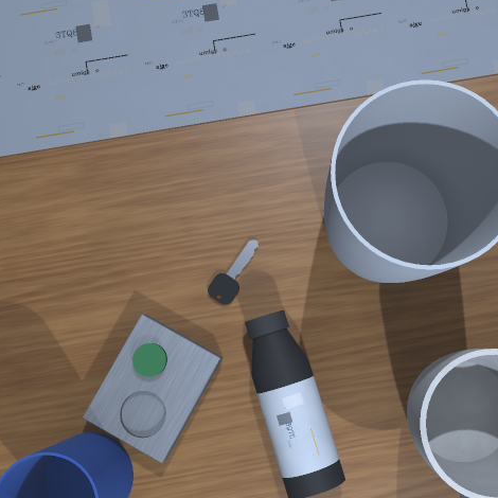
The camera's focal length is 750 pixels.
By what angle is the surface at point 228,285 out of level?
around 0°

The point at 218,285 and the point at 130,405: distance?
around 11 centimeters

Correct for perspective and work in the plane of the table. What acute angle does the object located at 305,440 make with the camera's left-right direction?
around 73°

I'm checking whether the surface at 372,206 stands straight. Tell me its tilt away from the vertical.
around 90°

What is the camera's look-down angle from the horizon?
around 83°

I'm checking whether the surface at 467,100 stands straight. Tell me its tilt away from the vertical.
around 1°

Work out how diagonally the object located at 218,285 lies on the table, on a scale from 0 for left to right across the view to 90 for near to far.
around 56°

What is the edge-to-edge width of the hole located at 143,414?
around 3 centimeters

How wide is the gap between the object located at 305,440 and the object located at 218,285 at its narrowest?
around 2 centimeters

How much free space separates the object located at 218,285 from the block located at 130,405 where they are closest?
around 3 centimeters

